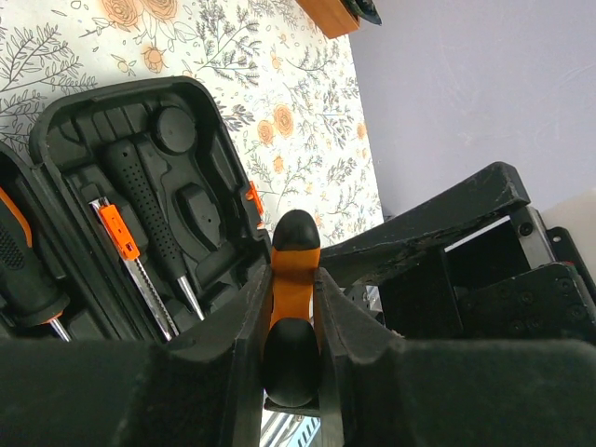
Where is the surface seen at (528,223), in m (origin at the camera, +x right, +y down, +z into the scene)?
(0.096, -0.002, 0.151)

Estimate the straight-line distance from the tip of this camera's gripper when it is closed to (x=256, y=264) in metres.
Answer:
0.195

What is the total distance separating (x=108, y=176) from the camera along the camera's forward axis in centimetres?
23.7

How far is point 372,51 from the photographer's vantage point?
0.618 meters

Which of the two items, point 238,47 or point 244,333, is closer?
point 244,333

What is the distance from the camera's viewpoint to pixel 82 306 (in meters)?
0.213

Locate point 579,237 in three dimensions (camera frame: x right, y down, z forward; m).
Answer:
(0.114, 0.004, 0.145)

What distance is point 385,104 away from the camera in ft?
2.131

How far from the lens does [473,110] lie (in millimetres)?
595

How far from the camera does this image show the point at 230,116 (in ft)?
1.167

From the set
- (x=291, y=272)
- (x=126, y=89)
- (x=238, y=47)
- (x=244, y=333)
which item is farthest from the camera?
(x=238, y=47)

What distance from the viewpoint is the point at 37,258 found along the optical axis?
0.195m

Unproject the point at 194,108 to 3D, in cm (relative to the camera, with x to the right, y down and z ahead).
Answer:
(-8.7, -9.8, 29.5)

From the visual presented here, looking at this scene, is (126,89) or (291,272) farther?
(126,89)

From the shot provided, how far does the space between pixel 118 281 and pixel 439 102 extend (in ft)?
1.897

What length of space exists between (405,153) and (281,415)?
496mm

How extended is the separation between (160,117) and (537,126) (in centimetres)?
56.8

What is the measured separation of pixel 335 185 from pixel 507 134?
0.307 metres

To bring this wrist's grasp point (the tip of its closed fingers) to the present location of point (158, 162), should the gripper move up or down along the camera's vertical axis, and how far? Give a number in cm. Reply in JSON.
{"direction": "up", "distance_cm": 6.7}

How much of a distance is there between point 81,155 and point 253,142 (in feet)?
0.604

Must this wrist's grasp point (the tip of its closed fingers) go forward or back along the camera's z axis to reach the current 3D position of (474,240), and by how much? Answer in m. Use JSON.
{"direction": "forward", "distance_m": 0.021}

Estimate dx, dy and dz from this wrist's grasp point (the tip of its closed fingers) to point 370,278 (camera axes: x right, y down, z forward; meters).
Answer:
(0.042, 0.009, 0.049)

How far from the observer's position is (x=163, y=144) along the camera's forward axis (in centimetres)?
27.1

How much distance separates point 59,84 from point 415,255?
0.787 feet

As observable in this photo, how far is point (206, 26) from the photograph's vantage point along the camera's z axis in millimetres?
332

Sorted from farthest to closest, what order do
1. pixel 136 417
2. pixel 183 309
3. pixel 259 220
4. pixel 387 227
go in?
pixel 259 220 → pixel 183 309 → pixel 387 227 → pixel 136 417

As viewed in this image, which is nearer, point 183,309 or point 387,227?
point 387,227
